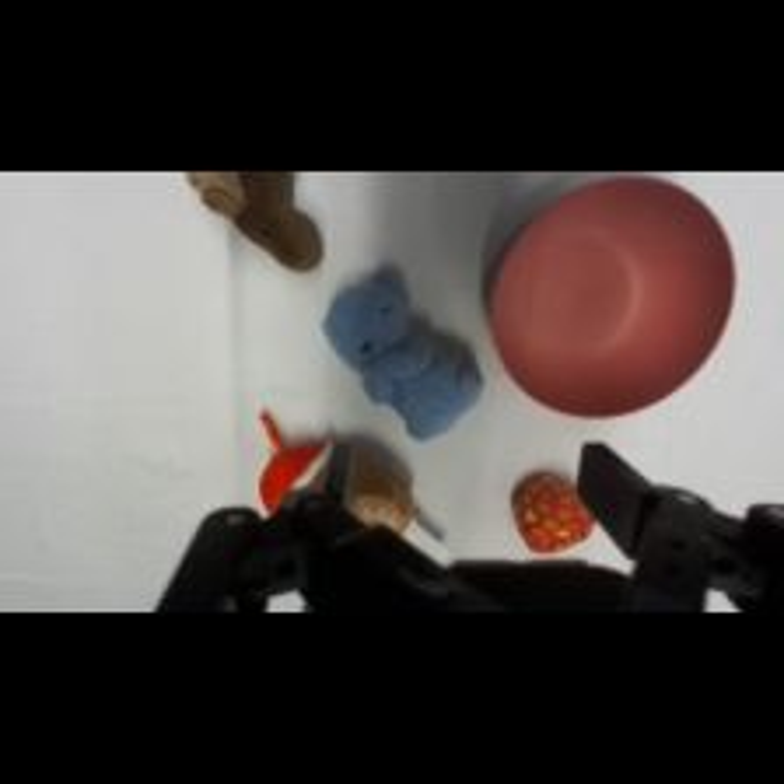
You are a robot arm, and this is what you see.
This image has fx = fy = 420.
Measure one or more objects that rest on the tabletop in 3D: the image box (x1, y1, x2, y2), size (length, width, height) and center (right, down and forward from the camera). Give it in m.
1. brown plush toy: [234, 172, 322, 273]; [0.080, 0.049, 0.050]; [-0.086, -0.131, 0.336] m
2. blue teddy bear: [326, 270, 483, 441]; [0.142, 0.075, 0.065]; [0.011, -0.029, 0.356] m
3. red bowl: [494, 178, 735, 416]; [0.169, 0.164, 0.060]; [0.167, -0.070, 0.344] m

